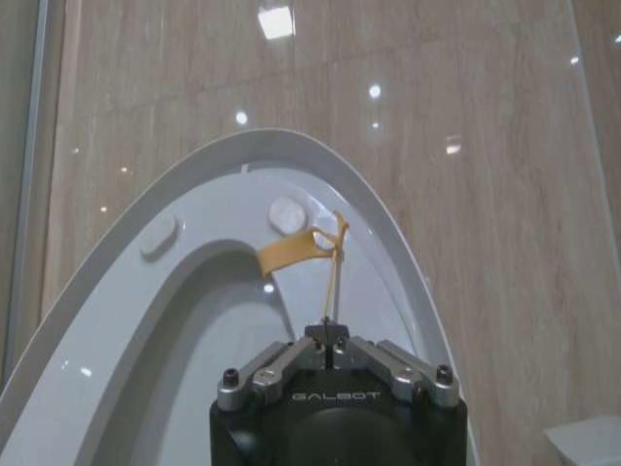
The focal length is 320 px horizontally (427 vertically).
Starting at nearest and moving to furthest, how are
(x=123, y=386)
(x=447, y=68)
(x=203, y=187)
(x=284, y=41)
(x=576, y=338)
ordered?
(x=123, y=386), (x=203, y=187), (x=576, y=338), (x=447, y=68), (x=284, y=41)

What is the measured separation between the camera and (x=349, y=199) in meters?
0.266

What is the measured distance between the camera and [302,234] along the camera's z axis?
24.2 centimetres

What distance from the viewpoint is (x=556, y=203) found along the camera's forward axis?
442 mm

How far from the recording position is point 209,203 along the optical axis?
0.298 metres

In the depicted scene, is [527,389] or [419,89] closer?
[527,389]

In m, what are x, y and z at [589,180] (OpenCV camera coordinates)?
(0.388, -0.055, 0.436)

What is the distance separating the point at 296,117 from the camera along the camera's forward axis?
589 mm

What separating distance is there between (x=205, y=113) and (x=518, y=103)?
1.830 ft

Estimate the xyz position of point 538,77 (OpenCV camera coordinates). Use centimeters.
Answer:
(35.2, -18.0, 48.7)

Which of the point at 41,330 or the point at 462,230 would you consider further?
the point at 462,230

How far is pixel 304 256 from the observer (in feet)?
0.774

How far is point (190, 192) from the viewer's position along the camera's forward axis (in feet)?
1.031

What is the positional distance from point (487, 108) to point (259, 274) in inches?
16.95

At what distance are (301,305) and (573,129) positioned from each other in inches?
18.79

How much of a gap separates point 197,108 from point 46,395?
19.18 inches

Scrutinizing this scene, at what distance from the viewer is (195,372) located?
268 millimetres

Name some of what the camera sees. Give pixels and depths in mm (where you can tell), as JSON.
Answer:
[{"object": "thin yellow cord", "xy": [334, 262]}, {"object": "yellow tag", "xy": [289, 255], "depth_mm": 240}]
